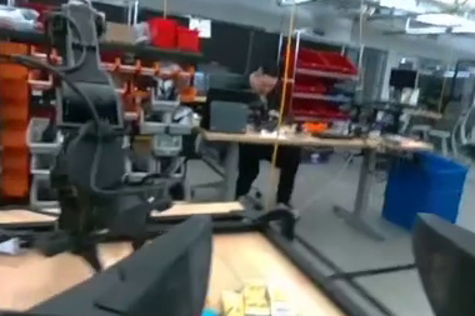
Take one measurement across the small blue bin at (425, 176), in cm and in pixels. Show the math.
Physical size ≈ 62.9 cm
Edge pixels: (386, 183), (459, 200)
Size in the image = √((459 − 386)² + (200 − 183)²) = 75 px
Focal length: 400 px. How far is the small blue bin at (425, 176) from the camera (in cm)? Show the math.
Depth = focal length × physical size ÷ size in the image = 400 × 62.9 ÷ 75 = 335.5 cm
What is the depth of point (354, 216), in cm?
353.5
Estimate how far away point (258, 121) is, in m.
2.85
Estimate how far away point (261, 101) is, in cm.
284.2
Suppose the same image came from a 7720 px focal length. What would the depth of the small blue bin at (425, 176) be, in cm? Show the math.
Depth = focal length × physical size ÷ size in the image = 7720 × 62.9 ÷ 75 = 6474.5 cm
